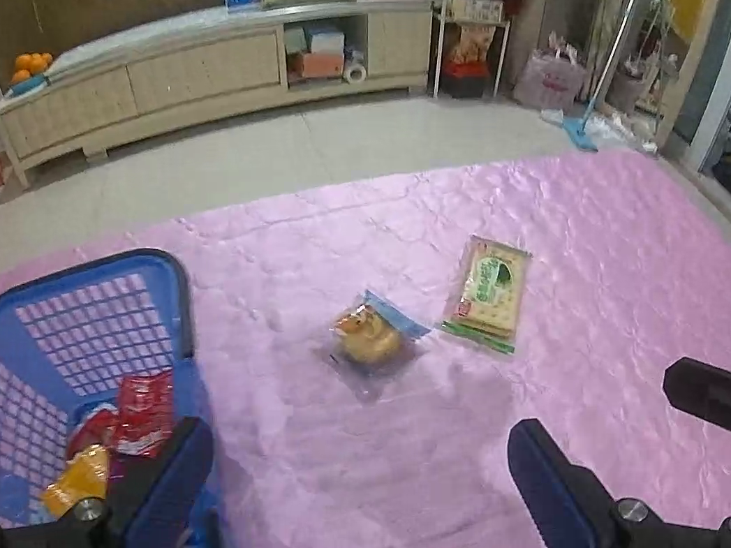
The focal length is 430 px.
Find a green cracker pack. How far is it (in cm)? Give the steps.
Pixel: (488, 293)
Edges: (459, 284), (521, 304)
Size in the image = sqrt((521 - 459)**2 + (304 - 284)**2) = 65 px
Physical size ~ 6.2 cm
Depth = focal length * physical size / size in the image = 430 * 6.2 / 65 = 41.0 cm
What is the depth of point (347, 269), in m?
0.424
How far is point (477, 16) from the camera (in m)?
1.344
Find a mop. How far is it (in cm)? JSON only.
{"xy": [579, 134], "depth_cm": 148.5}
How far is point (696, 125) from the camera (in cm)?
132.0
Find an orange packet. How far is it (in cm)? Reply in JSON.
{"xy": [76, 482], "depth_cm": 22.0}
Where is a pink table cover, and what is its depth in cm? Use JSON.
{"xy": [422, 534], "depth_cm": 26.8}
